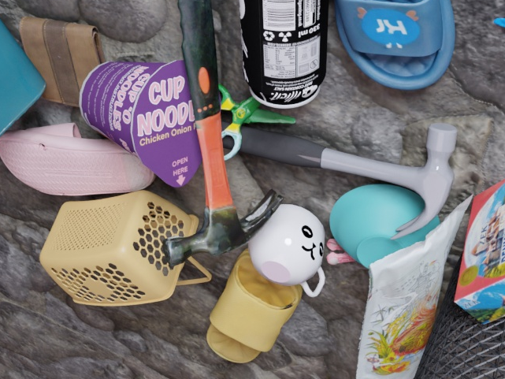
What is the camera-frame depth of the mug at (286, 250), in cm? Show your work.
Edges: (286, 203), (286, 285)
True span parallel to the image plane ≈ 9.9 cm
Apparent span = 285 - 203 = 82 px
Focal length ≈ 720 px
Depth = focal length · true span / apparent span = 720 · 9.9 / 82 = 86.9 cm
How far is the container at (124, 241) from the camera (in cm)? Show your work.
Edges: (44, 269), (207, 270)
True span parallel to the image plane ≈ 21.8 cm
Apparent span = √((207 - 44)² + (270 - 269)²) = 163 px
Depth = focal length · true span / apparent span = 720 · 21.8 / 163 = 96.3 cm
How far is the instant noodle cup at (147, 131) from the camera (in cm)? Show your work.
Edges: (173, 60), (173, 187)
True span parallel to the image plane ≈ 13.8 cm
Apparent span = 187 - 60 = 127 px
Depth = focal length · true span / apparent span = 720 · 13.8 / 127 = 78.2 cm
